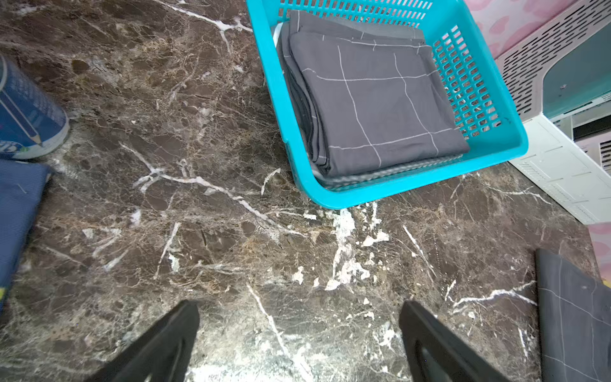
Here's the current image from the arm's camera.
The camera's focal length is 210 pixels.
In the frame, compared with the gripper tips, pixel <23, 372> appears lower.
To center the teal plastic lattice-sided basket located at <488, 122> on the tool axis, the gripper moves 27.2 centimeters right and 3.0 centimeters up.
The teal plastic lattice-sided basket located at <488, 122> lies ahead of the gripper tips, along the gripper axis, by 25.2 centimeters.
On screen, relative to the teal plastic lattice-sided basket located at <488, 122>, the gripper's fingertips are lower.
